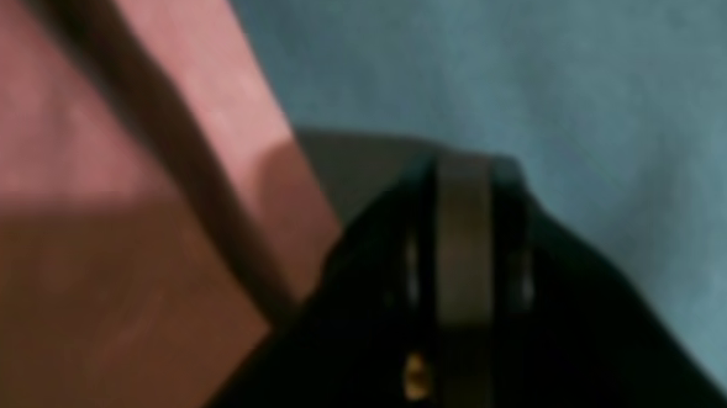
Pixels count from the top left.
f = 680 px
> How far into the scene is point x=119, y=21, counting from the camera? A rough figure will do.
About 4 inches.
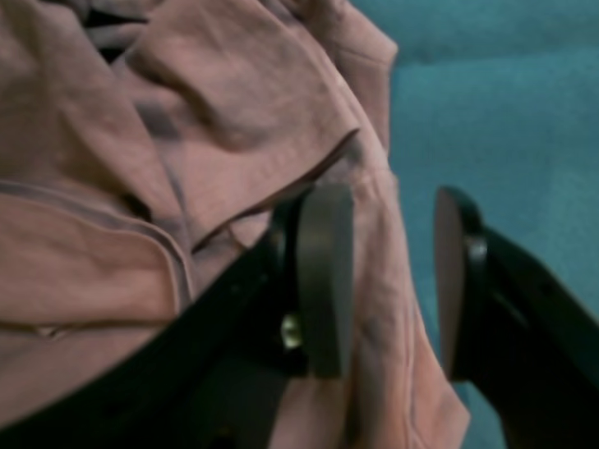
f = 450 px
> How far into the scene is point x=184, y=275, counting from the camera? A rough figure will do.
About 8 inches.
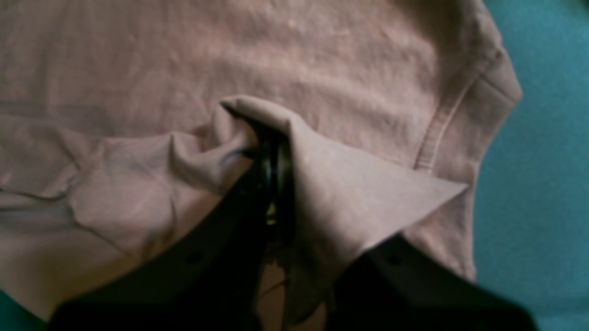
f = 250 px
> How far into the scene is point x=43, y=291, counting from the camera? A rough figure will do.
About 5 inches.
